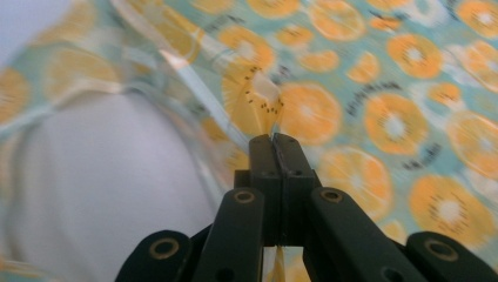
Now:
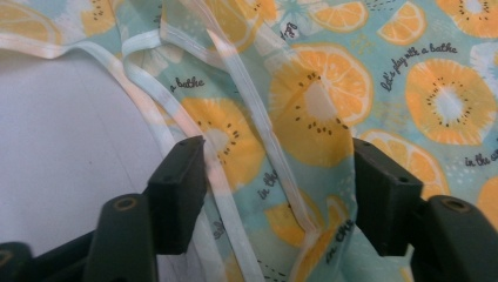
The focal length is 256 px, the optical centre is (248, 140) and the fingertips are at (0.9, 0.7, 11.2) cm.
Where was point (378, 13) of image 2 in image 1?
[346, 60]
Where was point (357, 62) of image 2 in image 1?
[330, 95]
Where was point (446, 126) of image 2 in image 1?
[392, 141]
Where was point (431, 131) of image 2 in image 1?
[381, 144]
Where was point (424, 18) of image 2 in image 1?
[378, 63]
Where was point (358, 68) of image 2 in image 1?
[331, 99]
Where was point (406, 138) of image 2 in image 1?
[364, 149]
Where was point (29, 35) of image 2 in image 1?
[100, 77]
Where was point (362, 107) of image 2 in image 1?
[333, 128]
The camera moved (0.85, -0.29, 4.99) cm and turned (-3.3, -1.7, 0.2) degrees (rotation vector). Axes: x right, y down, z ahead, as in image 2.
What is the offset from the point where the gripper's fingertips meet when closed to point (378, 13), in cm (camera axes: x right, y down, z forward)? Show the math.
Match in image 1: (346, 60)
Lens distortion: small
Corrected for the turn = (346, 60) rotated by (3.3, 1.7, -0.2) degrees = (357, 42)
Disparity in y = 42 − 13 = 29 px
Pixels from centre = 42 − 140 = -98 px
Depth = (focal length × move down − pixels from centre × move ahead) ÷ disparity = (256 × (-0.29) − (-98) × 4.99) ÷ 29 = (-74.24 − (-489.02)) ÷ 29 = 414.78 ÷ 29 = 14.3 cm
Right of the camera = (x − centre x) × depth ÷ focal length = (378 − 248) × 14.3 ÷ 256 = 7.3 cm
Down from the camera = (y − centre y) × depth ÷ focal length = (13 − 140) × 14.3 ÷ 256 = -7.1 cm
Offset = (right, down, depth) − fingertips = (7.3, -7.1, 14.3) − (0.9, 0.7, 11.2) = (6.4, -7.8, 3.1) cm
Between the fingers? no
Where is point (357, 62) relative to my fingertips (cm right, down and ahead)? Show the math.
Match in image 1: (330, 95)
Lens distortion: small
Corrected for the turn = (330, 95) rotated by (3.3, 1.7, -0.2) degrees = (339, 79)
Disparity in x = 339 − 357 = -18 px
Pixels from centre = 339 − 248 = 91 px
Depth = (focal length × move right − pixels from centre × move ahead) ÷ disparity = (256 × 0.85 − 91 × 4.99) ÷ (-18) = (217.6 − 454.09) ÷ (-18) = -236.49 ÷ (-18) = 13.1 cm
Right of the camera = (x − centre x) × depth ÷ focal length = (357 − 248) × 13.1 ÷ 256 = 5.6 cm
Down from the camera = (y − centre y) × depth ÷ focal length = (62 − 140) × 13.1 ÷ 256 = -4.0 cm
Offset = (right, down, depth) − fingertips = (5.6, -4.0, 13.1) − (0.9, 0.7, 11.2) = (4.7, -4.7, 1.9) cm
Between the fingers? no
